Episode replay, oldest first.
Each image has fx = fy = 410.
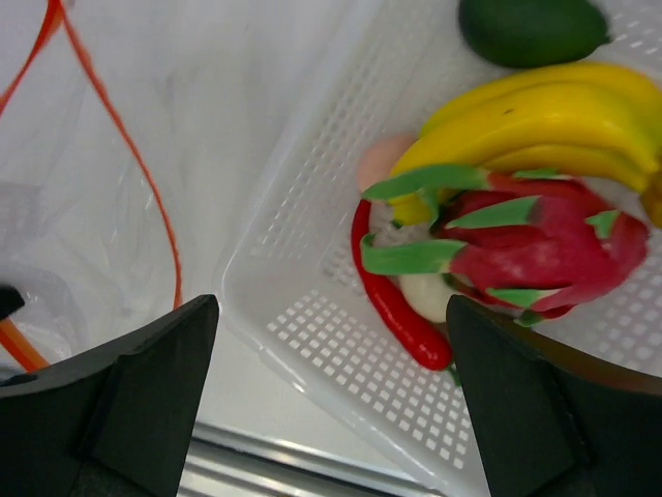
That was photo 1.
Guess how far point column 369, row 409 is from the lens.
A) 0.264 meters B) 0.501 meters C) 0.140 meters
A
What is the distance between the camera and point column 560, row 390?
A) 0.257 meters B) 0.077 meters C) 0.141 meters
B
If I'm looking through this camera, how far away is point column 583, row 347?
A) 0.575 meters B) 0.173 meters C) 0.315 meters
C
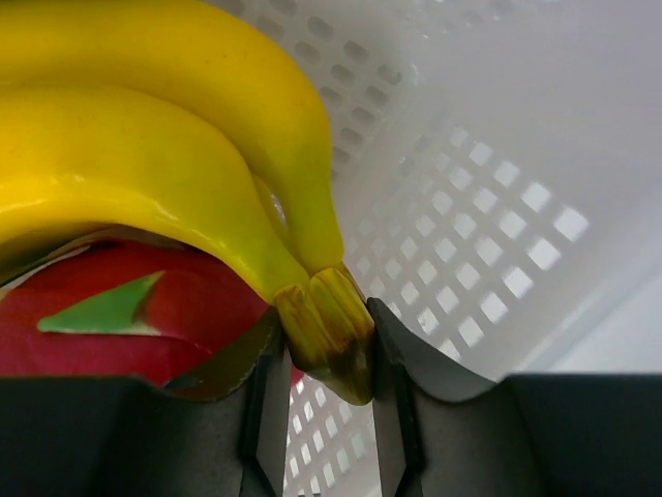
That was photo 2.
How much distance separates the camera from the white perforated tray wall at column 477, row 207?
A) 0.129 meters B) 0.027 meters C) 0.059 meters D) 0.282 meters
A
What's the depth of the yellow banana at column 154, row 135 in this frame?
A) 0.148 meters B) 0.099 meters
B
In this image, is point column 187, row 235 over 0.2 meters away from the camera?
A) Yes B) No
B
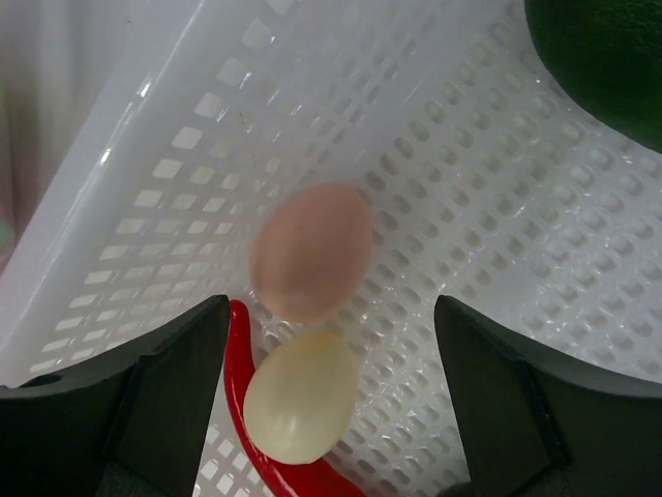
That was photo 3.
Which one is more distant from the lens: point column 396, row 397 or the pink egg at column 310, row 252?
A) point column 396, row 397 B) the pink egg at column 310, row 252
A
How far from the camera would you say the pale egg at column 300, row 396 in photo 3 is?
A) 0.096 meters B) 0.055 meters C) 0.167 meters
C
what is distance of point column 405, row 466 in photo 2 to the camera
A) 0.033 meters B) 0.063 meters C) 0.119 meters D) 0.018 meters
B
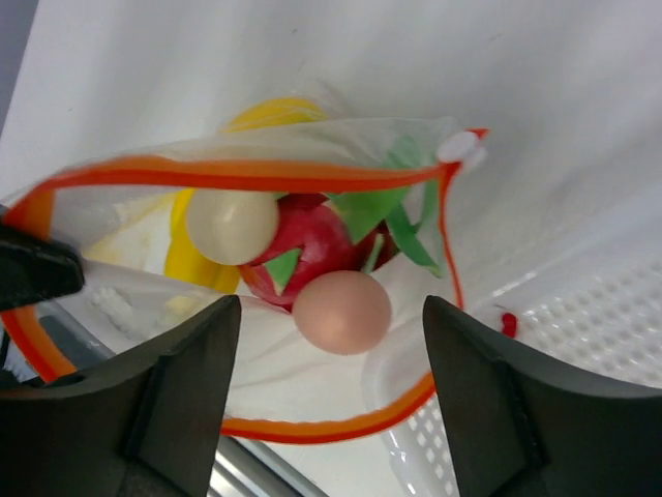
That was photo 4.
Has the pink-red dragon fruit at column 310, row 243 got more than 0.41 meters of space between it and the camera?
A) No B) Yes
A
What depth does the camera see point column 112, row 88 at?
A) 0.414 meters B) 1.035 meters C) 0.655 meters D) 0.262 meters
A
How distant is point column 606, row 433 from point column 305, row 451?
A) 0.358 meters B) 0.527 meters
A
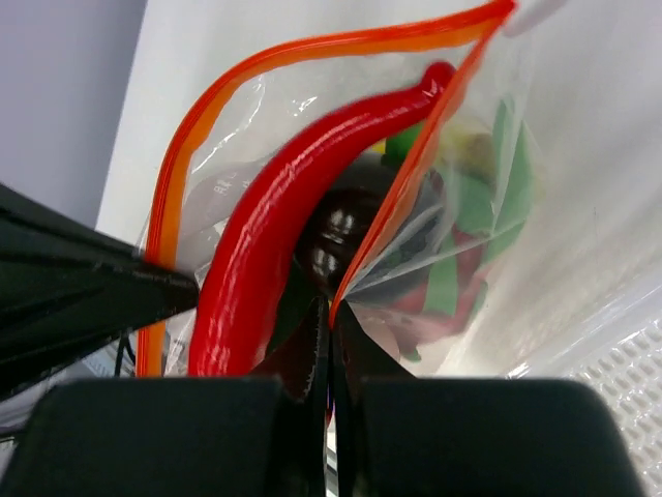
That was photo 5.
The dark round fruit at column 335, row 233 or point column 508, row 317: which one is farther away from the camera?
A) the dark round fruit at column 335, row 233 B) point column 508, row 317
B
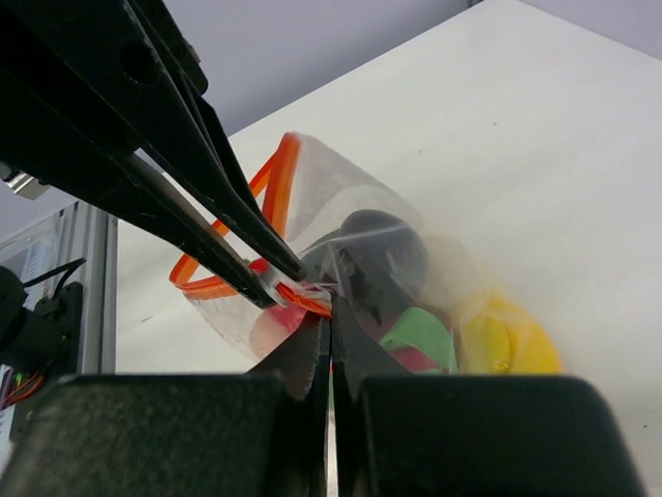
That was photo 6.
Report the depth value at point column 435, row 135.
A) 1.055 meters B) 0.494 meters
B
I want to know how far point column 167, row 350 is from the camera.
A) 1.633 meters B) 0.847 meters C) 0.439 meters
C
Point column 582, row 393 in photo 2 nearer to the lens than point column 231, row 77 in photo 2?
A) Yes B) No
A
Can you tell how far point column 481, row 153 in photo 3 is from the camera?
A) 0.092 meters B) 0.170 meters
B
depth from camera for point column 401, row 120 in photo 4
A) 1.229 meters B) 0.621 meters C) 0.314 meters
C
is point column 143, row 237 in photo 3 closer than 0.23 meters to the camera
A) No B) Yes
B
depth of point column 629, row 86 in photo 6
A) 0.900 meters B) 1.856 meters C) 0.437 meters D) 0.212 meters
C
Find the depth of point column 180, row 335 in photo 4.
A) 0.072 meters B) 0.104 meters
B
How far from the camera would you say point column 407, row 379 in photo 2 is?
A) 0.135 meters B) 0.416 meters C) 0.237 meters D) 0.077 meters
D
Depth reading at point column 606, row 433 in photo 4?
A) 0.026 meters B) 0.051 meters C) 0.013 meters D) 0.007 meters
B
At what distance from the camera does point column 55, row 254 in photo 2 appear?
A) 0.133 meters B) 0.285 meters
A
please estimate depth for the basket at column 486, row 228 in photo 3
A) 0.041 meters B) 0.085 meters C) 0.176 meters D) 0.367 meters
C
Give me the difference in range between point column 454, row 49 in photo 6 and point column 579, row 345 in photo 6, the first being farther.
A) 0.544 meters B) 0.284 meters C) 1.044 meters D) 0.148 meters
B
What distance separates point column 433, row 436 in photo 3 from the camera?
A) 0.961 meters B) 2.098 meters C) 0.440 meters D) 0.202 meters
D
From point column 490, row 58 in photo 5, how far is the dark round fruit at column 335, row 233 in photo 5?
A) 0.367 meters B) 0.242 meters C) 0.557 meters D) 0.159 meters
B
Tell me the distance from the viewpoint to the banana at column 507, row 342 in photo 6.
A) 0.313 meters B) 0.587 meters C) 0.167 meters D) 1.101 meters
A
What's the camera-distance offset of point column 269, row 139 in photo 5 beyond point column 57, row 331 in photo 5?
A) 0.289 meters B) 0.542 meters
A
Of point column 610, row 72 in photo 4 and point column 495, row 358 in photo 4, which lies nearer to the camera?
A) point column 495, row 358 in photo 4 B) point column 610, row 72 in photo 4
A
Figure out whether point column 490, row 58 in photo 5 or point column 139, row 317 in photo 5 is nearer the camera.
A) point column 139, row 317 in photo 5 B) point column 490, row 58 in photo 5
A
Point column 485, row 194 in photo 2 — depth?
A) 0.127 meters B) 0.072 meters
A
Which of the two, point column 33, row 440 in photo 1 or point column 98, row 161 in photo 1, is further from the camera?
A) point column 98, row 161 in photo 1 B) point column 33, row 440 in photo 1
A
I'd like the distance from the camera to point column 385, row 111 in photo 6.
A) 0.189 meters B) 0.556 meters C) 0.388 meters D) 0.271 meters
B
